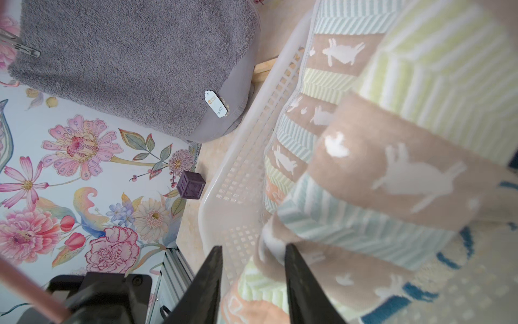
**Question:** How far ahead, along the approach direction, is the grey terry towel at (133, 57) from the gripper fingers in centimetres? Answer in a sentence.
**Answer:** Ignoring sideways offset, the grey terry towel is ahead of the fingertips along the tool axis by 34.1 centimetres.

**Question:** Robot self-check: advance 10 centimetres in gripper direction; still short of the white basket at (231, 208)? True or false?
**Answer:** True.

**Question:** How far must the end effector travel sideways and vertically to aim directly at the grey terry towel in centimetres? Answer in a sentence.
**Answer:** To center the grey terry towel on the tool axis, the gripper moves 24.2 centimetres left and 8.9 centimetres up.

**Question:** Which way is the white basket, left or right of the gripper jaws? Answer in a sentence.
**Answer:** Compared with the jaws, the white basket is off to the left.

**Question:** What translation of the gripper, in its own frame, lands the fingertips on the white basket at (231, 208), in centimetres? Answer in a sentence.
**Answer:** Measured from the fingertips in the end effector's frame, the white basket at (231, 208) lies 4.0 centimetres left, 12.8 centimetres down and 17.9 centimetres forward.

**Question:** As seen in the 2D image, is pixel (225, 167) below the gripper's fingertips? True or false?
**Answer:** False.

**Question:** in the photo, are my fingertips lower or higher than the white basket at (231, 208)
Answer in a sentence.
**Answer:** The fingertips are lower in the photo.

